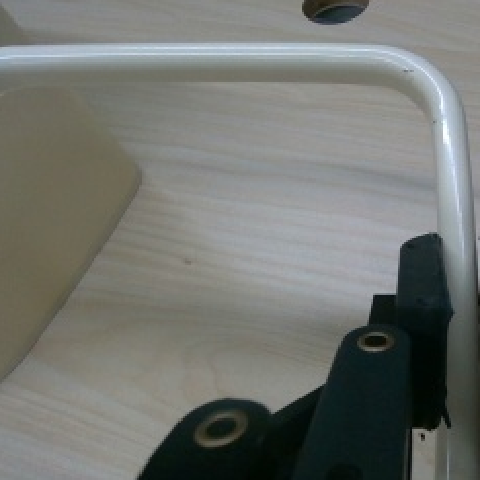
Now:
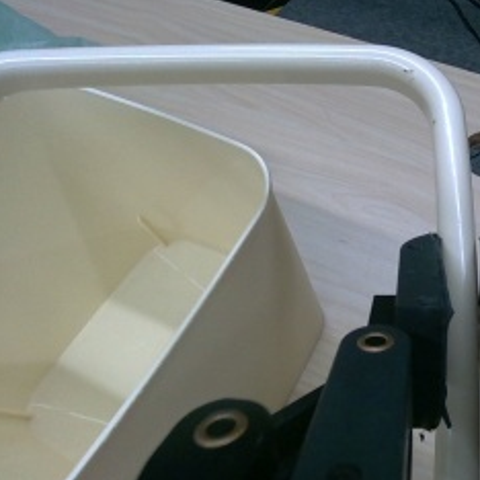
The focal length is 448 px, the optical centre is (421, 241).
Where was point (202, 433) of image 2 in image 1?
on the gripper
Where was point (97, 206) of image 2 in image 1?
out of view
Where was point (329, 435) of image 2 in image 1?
on the gripper
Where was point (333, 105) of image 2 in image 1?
out of view
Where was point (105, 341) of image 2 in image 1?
out of view
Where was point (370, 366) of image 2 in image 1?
on the gripper
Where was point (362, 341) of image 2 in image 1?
on the gripper
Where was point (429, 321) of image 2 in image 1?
on the gripper
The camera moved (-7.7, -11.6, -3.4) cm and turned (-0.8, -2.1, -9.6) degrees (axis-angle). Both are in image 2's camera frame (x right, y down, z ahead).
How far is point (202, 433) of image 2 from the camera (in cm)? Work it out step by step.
Same point in image 1: it moves with the camera, so can't triangulate
Estimated depth ~ 5.6 cm
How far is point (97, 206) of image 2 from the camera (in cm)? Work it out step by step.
Same point in image 1: out of view, so can't triangulate
Estimated depth ~ 26.0 cm
